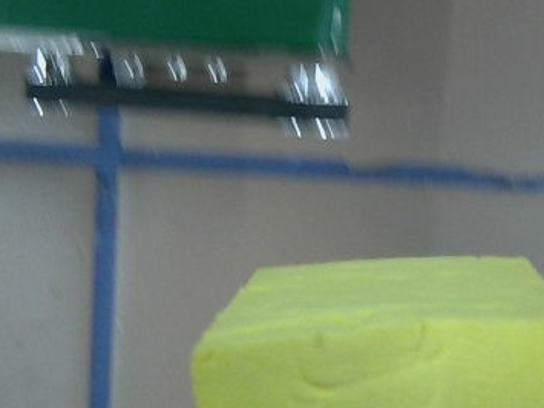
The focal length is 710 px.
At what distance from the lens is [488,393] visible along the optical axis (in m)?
0.114

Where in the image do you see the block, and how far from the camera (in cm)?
[391, 396], 11.6 cm

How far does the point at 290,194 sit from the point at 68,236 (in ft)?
0.332

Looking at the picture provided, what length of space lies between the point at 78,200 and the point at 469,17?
0.628ft

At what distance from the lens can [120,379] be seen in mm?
340

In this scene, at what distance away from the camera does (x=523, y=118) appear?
309 millimetres

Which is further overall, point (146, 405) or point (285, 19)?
point (146, 405)

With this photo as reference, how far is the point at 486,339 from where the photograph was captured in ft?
0.374

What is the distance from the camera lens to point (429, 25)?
0.304 metres

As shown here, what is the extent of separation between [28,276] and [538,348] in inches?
10.54

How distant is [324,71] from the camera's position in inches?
12.03

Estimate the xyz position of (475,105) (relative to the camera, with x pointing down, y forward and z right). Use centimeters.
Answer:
(-4.4, 30.9, 9.1)

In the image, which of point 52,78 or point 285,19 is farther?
point 52,78

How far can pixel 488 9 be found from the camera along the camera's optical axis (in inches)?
11.88

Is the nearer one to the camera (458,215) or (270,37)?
(270,37)

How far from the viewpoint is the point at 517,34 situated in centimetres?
30.3

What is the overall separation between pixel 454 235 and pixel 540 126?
63 mm

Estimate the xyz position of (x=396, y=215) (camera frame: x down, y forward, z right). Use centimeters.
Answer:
(0.5, 32.0, 5.7)
